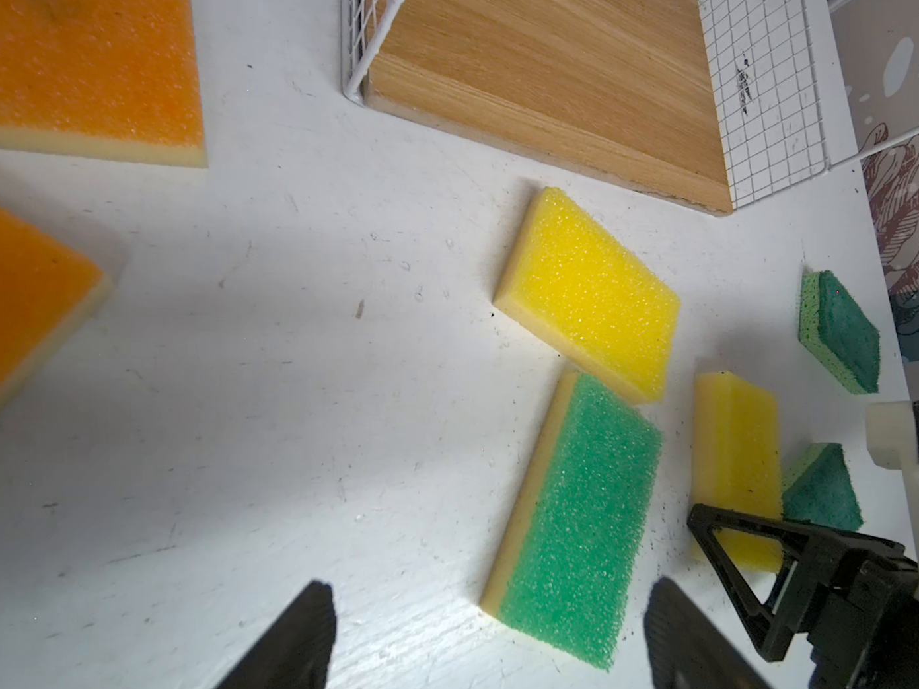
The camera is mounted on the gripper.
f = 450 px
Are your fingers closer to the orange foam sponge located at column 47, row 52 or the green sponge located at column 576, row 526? the green sponge
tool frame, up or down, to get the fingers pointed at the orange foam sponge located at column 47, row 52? up
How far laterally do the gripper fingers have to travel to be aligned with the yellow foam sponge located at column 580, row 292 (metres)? right by 0.052m
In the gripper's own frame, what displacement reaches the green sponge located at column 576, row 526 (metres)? right by 0.044m; down by 0.080m; forward by 0.092m
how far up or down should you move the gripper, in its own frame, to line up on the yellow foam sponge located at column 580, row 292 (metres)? up by 0.004m
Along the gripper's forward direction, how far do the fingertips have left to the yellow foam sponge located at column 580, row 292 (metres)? 0.163m
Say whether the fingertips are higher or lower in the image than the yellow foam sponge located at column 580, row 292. lower
